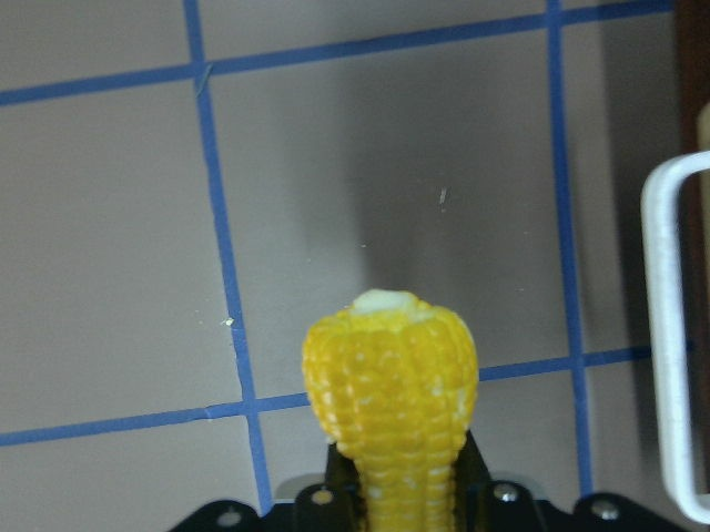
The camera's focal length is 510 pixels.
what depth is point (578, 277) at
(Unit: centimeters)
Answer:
roughly 37.1 centimeters
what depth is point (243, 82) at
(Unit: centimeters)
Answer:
roughly 35.3 centimeters
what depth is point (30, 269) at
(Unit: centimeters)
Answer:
roughly 37.0 centimeters
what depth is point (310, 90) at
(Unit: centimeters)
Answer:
roughly 35.4 centimeters
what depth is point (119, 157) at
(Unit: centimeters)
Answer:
roughly 35.9 centimeters
